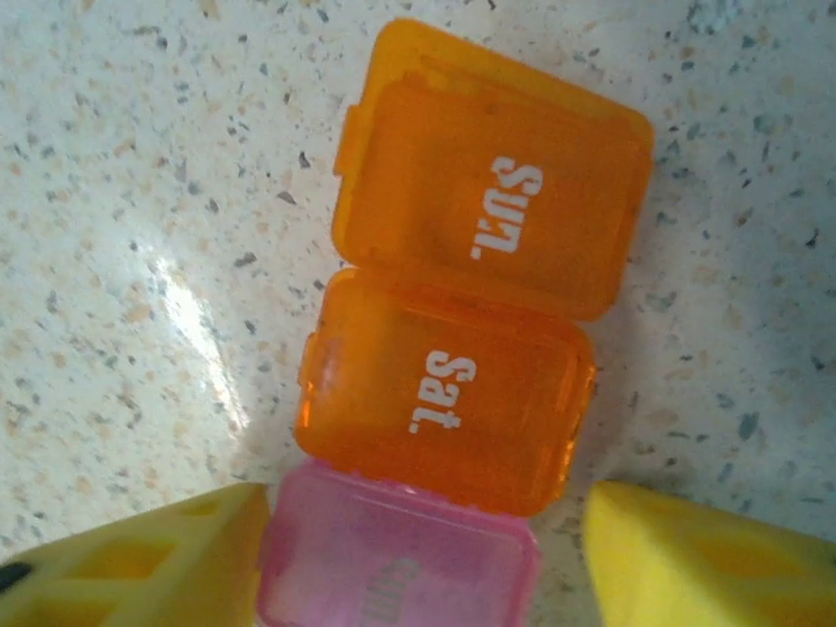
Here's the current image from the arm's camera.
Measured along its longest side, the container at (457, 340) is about 3.9 centimetres.
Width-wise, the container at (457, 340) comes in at 2.6 centimetres.
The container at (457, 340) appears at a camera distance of 7.0 centimetres.
